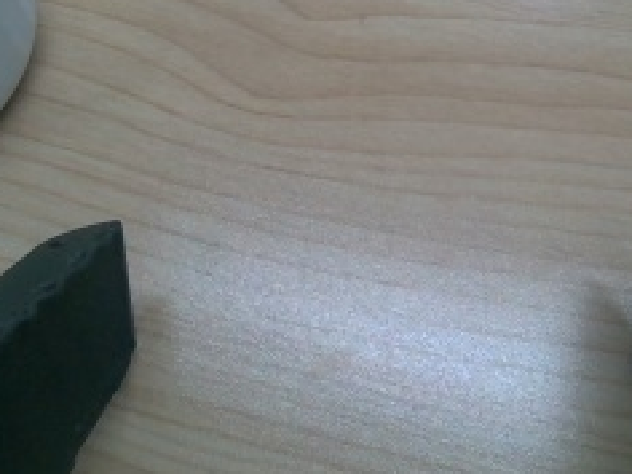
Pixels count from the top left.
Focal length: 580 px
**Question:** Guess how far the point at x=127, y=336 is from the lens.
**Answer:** ~8.7 cm

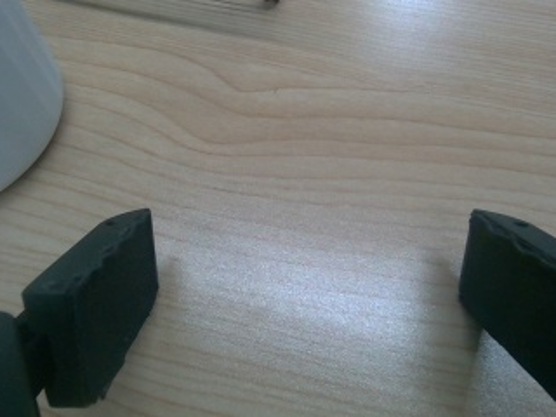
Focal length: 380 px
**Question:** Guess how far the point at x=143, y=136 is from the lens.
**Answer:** ~12.6 cm

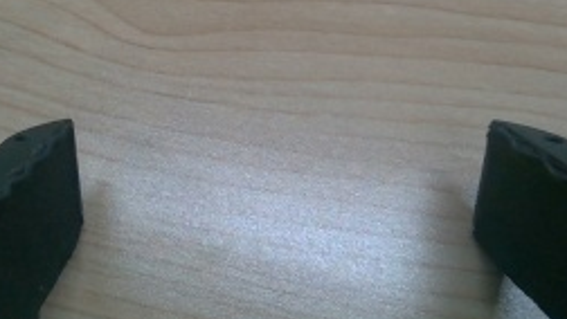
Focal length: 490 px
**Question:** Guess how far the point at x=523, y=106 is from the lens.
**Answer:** ~12.1 cm

